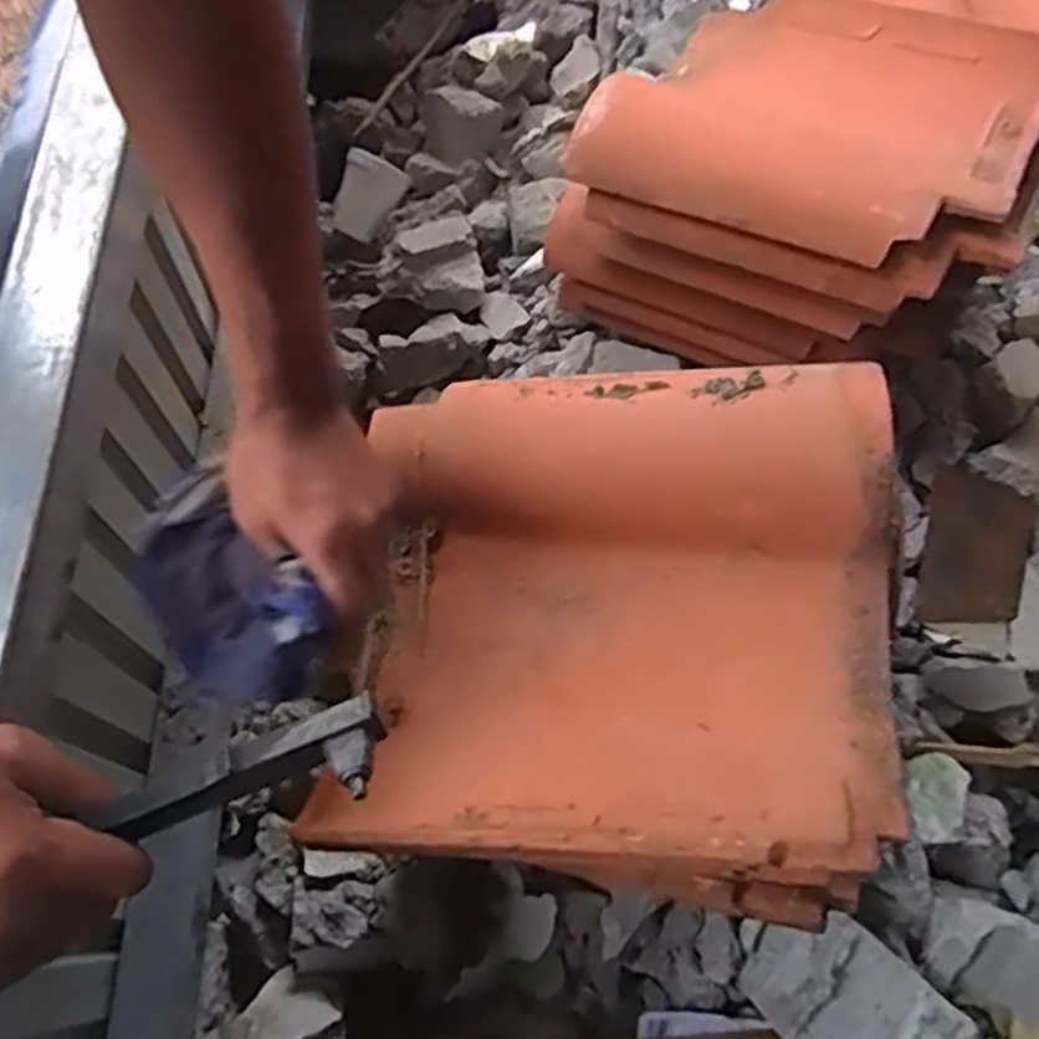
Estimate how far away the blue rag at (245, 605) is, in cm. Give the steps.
Opposite edges: (139, 541), (312, 677)
Real span: about 11.7 cm
Apparent span = sqrt((312 - 139)^2 + (677 - 541)^2) = 220 px
Focal length: about 890 px
Distance = focal length * real span / apparent span = 890 * 11.7 / 220 = 47.3 cm
